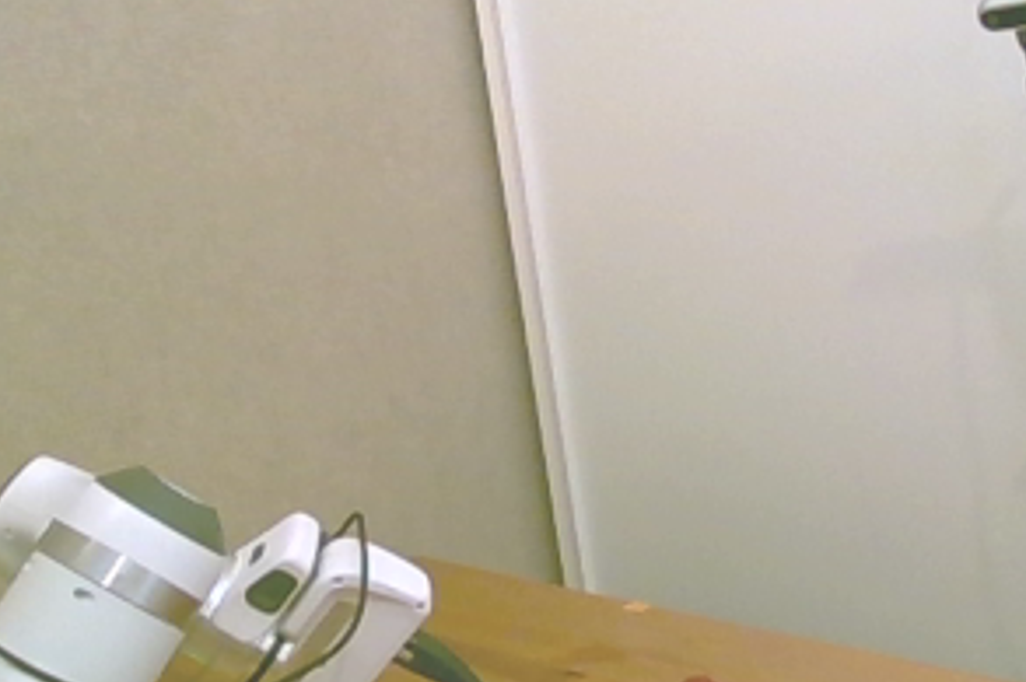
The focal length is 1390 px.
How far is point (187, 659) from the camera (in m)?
0.850
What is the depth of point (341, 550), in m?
0.874
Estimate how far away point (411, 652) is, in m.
0.901
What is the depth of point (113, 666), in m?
0.740
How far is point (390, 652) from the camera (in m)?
0.894
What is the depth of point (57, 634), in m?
0.729
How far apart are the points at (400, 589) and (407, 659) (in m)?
0.058
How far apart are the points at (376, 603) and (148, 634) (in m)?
0.161
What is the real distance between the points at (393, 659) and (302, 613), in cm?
7.3
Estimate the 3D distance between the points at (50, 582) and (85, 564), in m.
0.021
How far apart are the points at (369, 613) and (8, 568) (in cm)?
21.4
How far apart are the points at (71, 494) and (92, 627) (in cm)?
8.4
